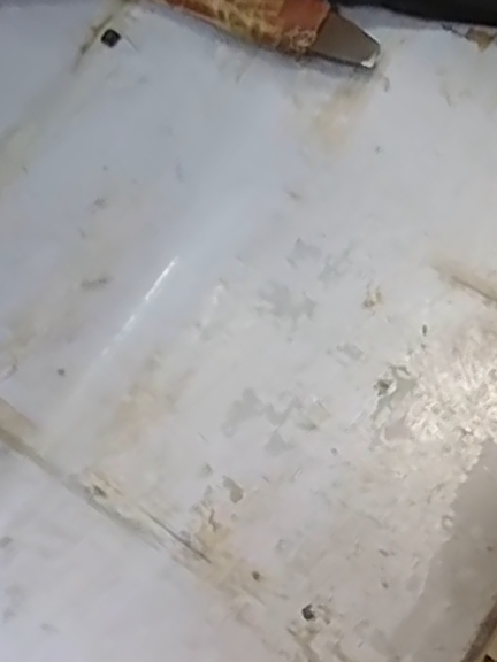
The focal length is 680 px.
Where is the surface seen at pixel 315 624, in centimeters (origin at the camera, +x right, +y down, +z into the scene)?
(3.0, 13.2, 29.0)

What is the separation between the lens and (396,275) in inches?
13.11

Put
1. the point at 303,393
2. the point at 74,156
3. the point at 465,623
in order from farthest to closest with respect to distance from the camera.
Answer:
the point at 74,156, the point at 303,393, the point at 465,623

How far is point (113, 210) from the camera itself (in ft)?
1.20

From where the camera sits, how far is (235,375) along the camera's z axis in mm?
329

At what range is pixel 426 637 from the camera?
28.1 centimetres

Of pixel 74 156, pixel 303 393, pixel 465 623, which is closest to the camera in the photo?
pixel 465 623

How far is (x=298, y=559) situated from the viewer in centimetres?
30.0

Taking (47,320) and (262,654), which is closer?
(262,654)

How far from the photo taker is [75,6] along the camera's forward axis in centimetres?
39.8

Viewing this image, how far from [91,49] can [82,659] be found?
0.31 m

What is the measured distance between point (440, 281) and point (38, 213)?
20.5 cm

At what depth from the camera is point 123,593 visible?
307 millimetres

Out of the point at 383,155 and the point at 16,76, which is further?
the point at 16,76

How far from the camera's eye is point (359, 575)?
0.29m

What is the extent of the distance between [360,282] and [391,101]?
0.326ft

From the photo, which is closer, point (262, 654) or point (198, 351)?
point (262, 654)

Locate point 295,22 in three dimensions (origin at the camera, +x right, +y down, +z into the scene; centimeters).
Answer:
(2.5, -15.2, 36.0)

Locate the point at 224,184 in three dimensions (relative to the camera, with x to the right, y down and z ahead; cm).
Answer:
(-1.1, -7.3, 36.2)

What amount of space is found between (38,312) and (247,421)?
4.68 inches

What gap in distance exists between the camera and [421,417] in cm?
31.0

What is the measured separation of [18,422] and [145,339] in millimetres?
72

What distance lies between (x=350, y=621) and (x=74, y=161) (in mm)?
266
